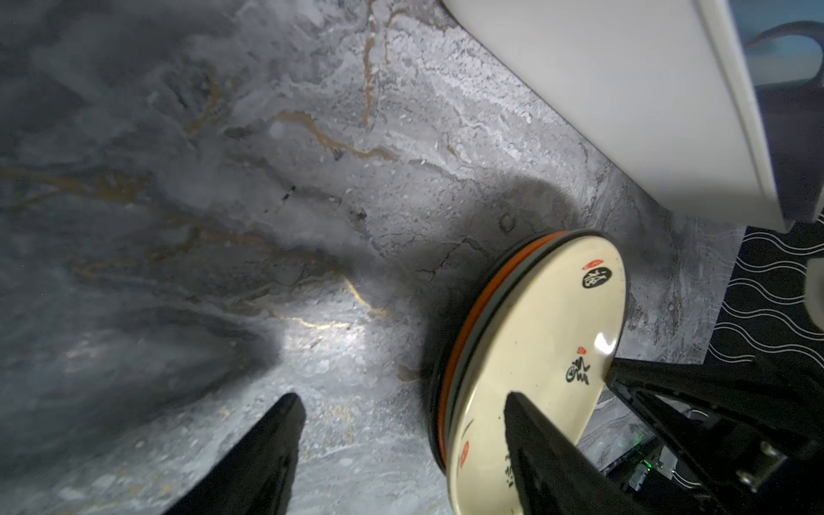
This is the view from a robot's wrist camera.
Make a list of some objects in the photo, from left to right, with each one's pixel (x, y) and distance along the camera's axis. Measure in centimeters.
- black plate: [448, 340], 15.4 cm
- orange plate: [509, 267], 14.5 cm

